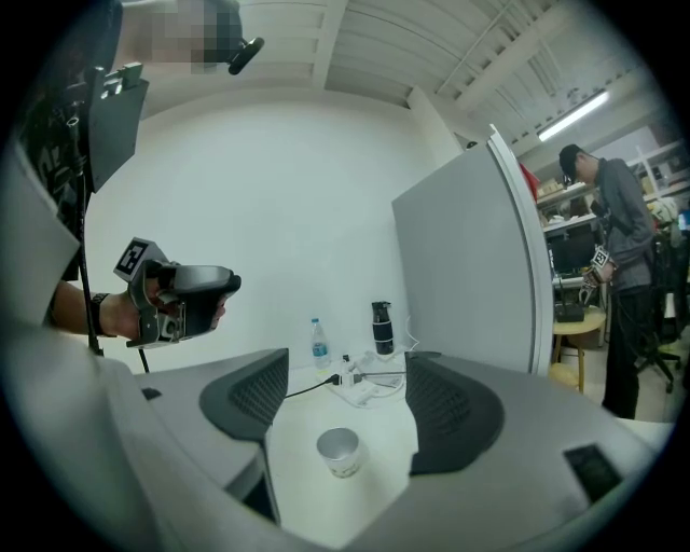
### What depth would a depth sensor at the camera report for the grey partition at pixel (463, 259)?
49.0 cm

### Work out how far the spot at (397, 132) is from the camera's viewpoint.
105.8 cm

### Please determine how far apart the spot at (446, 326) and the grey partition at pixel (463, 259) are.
26.7 cm

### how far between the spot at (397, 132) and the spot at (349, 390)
169.5 cm

